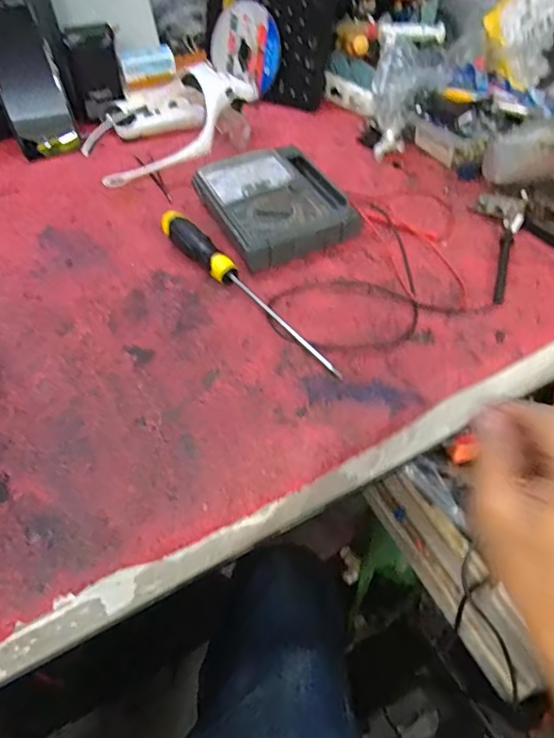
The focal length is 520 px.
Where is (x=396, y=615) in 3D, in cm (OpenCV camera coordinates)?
(21.2, 43.5, 92.3)

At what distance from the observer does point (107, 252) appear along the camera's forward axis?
51.9cm

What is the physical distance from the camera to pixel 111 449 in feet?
1.23

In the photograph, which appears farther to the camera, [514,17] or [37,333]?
[514,17]

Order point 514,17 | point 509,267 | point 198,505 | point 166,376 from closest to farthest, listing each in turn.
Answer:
point 198,505, point 166,376, point 509,267, point 514,17

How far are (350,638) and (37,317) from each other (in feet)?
2.62

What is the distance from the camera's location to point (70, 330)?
0.45m

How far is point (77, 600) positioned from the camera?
1.078 feet

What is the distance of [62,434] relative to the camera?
0.39 m

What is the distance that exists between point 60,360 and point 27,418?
0.06 meters

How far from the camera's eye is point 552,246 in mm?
502

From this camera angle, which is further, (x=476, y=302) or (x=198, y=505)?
(x=476, y=302)

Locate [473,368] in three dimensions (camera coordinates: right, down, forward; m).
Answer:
(0.153, 0.000, 0.408)

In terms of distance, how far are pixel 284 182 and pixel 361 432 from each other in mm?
282

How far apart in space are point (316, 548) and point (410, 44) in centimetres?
71.1

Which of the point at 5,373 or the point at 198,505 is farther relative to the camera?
the point at 5,373

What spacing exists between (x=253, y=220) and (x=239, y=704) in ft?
1.45

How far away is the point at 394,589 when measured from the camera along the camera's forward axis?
946 millimetres

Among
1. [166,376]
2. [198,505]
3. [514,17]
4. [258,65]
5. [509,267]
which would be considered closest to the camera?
[198,505]

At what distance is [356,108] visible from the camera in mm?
687

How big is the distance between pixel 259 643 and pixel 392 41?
26.68 inches

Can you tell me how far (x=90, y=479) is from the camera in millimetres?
361

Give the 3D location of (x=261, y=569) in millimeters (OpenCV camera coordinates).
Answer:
(-18, 224, 586)
